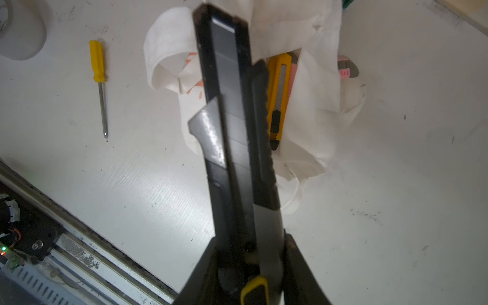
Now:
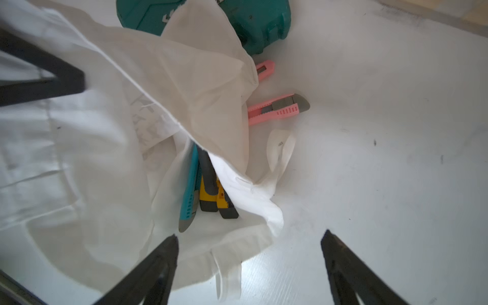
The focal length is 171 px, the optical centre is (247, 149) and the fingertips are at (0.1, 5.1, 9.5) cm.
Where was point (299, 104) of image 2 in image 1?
[350, 70]
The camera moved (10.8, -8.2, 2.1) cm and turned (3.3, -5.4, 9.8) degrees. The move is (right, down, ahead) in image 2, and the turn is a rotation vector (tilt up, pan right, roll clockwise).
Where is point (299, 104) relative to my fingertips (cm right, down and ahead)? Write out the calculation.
In image 1: (350, 70)
Lens distortion: small
With the camera's turn undone = (350, 70) rotated by (-3.3, 5.4, -9.8) degrees = (355, 59)
Parallax in x = 355 - 299 = 56 px
Pixels from centre = 355 - 247 = 108 px
Depth = (focal length · move right - pixels from centre · move ahead) / parallax = (171 · 10.8 - 108 · 2.1) / 56 = (1846.8 - 226.8) / 56 = 1620 / 56 = 28.9 cm
Right of the camera ≈ 8.8 cm
Down from the camera ≈ -7.1 cm
Offset = (right, down, depth) - fingertips = (8.8, -7.1, 28.9) - (0.1, 5.1, 9.5) = (8.7, -12.2, 19.4) cm
Between the fingers? no
